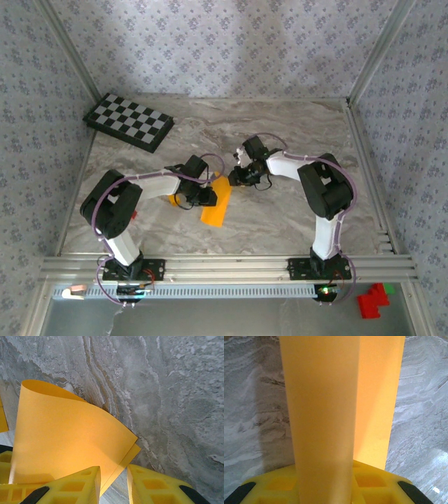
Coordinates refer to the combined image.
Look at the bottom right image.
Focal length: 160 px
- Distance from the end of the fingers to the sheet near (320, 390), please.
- 0.064 meters
